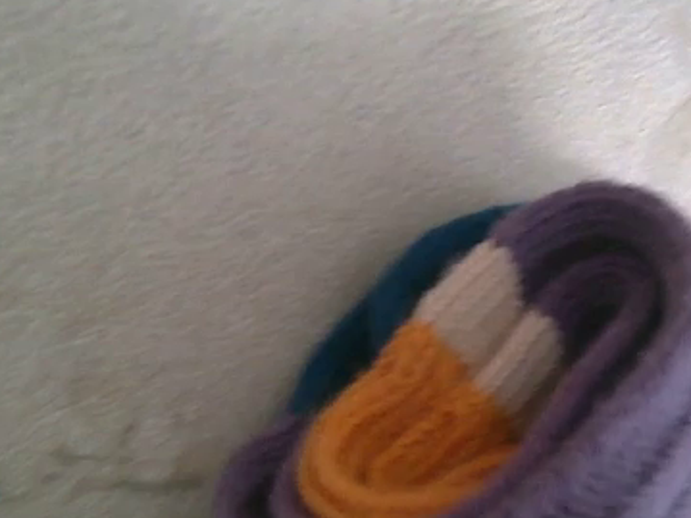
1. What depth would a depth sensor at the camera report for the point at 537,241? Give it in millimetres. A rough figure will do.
87 millimeters.
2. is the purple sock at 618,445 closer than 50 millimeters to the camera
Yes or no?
No.
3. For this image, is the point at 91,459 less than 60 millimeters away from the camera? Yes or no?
No.
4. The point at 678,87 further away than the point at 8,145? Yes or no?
Yes.
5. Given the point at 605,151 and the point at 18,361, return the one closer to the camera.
The point at 18,361.
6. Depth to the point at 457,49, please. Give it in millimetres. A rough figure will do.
92 millimeters.
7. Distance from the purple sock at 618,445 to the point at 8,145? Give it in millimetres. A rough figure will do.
64 millimeters.
